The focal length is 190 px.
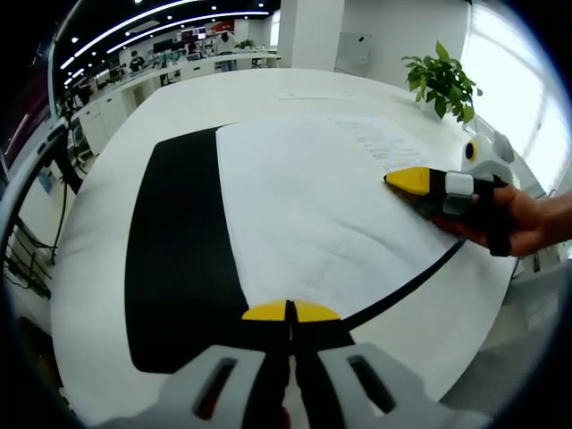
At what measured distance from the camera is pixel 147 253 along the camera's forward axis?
133 millimetres

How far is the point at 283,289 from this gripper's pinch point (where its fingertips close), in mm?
13

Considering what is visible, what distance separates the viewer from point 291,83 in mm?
512

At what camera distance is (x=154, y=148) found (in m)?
0.238

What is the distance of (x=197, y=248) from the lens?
0.142m

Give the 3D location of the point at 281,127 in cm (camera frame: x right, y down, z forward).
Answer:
(-1.0, -13.7, 27.4)

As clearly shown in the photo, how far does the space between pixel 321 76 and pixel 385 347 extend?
3.081 ft

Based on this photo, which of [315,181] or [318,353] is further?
[315,181]

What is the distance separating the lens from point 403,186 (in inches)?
6.48

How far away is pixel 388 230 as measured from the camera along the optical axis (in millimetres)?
159

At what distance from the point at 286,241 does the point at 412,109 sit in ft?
2.605

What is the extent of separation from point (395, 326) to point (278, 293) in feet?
0.319

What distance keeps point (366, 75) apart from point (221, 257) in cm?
338.0

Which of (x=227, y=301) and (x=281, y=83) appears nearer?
(x=227, y=301)

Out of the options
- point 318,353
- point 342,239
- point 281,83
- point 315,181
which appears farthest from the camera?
point 281,83

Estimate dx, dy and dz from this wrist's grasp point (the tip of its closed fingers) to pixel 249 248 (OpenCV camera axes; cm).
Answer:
(-3.4, -3.2, 2.9)

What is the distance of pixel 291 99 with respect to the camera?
38.9 cm

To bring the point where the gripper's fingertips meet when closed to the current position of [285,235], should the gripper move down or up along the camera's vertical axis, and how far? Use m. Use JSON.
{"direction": "up", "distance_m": 0.042}

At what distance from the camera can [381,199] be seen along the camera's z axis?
0.602ft

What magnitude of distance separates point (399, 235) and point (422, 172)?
68 millimetres

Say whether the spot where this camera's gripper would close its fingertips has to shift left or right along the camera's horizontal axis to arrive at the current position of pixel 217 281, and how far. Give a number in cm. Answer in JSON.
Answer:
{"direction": "left", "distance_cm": 5.6}

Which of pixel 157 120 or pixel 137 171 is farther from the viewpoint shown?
pixel 157 120

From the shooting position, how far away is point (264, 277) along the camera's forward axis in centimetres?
13.0

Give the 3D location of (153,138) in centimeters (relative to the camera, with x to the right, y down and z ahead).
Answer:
(-24.9, -13.9, 26.1)

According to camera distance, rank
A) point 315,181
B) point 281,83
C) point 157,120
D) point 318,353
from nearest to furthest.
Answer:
point 318,353 → point 315,181 → point 157,120 → point 281,83

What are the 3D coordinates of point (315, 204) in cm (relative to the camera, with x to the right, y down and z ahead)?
(2.5, -1.0, 17.6)

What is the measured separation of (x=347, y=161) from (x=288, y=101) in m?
0.257
